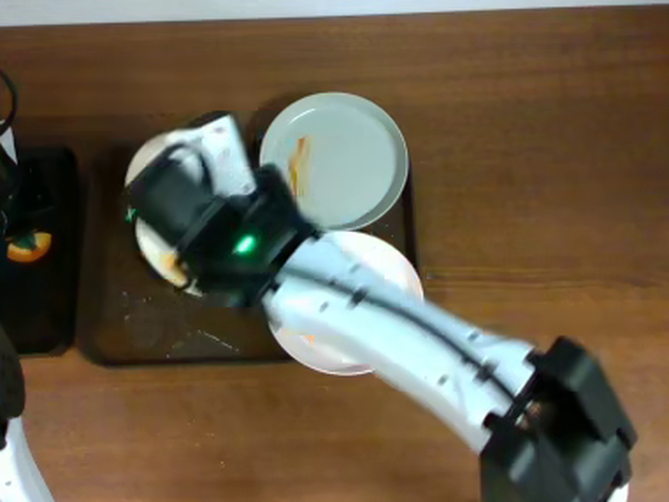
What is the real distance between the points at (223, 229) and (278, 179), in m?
0.12
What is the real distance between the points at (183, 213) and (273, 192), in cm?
13.6
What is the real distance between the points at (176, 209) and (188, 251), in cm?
4.4
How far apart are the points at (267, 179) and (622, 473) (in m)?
0.37
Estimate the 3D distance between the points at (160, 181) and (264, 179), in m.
0.14
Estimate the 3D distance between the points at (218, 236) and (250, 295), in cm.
6.6
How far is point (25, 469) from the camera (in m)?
0.61
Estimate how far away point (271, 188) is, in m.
0.72
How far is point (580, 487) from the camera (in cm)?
49.4
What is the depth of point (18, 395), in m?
0.56
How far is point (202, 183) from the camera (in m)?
0.61
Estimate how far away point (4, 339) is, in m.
0.56
